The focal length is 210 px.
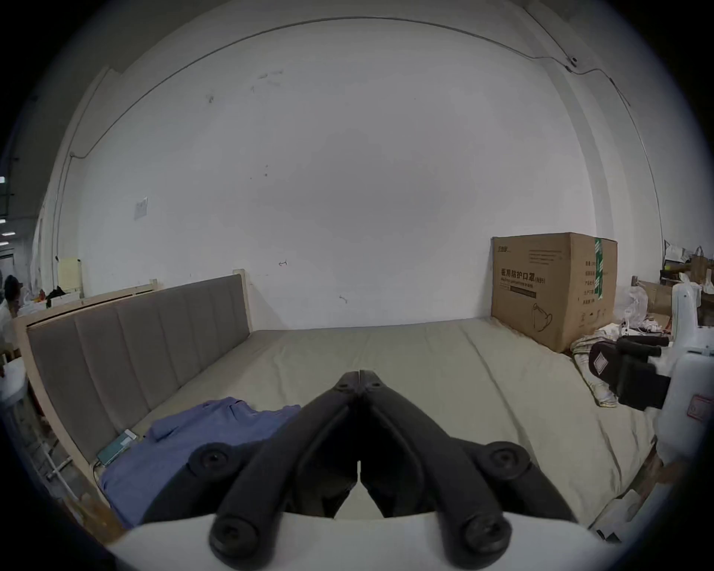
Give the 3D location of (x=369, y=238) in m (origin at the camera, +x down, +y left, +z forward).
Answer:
(-0.258, -0.068, 1.123)

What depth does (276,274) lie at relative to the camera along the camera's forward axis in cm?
115.7

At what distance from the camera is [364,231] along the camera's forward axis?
3.664ft

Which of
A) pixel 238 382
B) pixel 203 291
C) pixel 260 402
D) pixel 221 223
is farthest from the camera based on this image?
pixel 221 223

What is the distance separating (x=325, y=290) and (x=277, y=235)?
42.3cm

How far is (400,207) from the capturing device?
43.09 inches

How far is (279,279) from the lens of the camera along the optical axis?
1161 mm

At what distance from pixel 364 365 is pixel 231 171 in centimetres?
134.9

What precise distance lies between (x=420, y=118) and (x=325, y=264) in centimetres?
108.7

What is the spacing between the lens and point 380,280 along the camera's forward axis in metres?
1.16

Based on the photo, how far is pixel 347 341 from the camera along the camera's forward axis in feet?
3.22

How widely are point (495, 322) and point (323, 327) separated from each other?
100.4cm

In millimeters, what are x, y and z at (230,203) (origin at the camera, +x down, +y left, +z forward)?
(-515, 788, 1094)

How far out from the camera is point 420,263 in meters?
1.14

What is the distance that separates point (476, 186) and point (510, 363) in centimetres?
100.4

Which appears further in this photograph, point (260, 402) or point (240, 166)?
point (240, 166)

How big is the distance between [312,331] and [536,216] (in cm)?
164.8

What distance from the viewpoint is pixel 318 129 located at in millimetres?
1021

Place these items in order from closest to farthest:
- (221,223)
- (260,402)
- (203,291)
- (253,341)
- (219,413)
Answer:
(219,413), (260,402), (203,291), (253,341), (221,223)

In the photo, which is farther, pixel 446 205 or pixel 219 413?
pixel 446 205

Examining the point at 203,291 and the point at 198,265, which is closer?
the point at 203,291

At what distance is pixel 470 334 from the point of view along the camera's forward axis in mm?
926

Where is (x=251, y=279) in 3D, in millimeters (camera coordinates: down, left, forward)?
(-43, 628, 1162)
